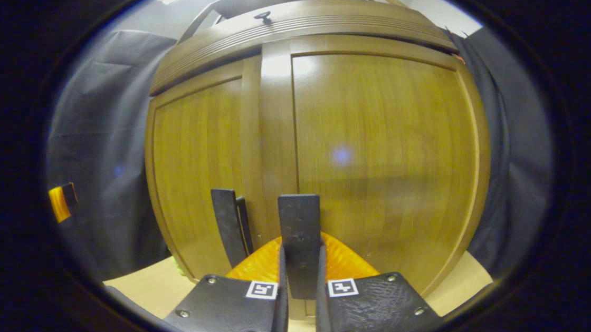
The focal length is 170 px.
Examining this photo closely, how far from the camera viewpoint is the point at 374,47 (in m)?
0.125

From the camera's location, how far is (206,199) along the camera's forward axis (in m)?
0.190

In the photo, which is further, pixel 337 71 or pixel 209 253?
pixel 209 253

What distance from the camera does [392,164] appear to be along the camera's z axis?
0.135m

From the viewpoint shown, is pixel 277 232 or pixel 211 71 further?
pixel 211 71

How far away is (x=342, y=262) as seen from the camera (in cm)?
9.0

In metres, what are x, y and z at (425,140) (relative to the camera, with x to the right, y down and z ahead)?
(0.124, -0.028, 0.126)

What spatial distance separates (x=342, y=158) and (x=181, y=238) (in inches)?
11.43

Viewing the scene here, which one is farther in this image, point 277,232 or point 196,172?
point 196,172

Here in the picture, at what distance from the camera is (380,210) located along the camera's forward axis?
14.0 cm

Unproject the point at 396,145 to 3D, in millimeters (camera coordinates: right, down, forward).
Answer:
(91, -21, 133)

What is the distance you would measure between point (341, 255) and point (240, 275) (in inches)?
2.67

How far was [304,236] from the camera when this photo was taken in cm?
11.0

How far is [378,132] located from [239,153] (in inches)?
5.42

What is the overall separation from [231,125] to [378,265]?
24.3cm

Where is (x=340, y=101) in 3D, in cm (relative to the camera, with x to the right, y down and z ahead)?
(4.0, -6.6, 14.0)

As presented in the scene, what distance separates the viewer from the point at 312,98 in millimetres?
145

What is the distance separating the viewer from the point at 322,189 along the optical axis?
149 mm

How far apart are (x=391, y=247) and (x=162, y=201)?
1.120 feet

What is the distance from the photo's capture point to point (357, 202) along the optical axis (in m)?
0.144

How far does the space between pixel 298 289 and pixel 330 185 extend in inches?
4.37
